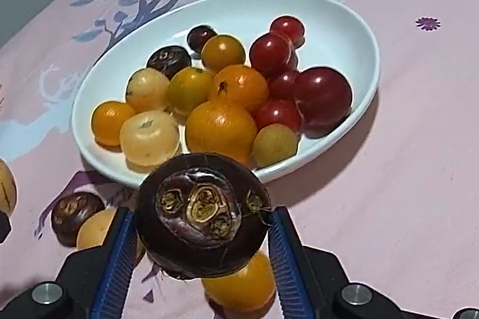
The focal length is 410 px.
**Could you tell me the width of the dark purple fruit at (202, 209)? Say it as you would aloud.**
Four centimetres

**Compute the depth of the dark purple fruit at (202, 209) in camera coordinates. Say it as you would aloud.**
Twelve centimetres

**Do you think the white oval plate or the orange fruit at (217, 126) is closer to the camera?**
The orange fruit

